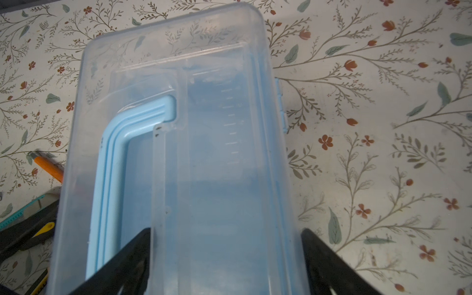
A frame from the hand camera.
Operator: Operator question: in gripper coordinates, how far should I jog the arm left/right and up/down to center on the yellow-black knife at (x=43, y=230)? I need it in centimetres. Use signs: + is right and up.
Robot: -24.3, -10.7
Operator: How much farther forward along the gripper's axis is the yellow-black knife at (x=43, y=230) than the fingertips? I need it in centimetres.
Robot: 8.8
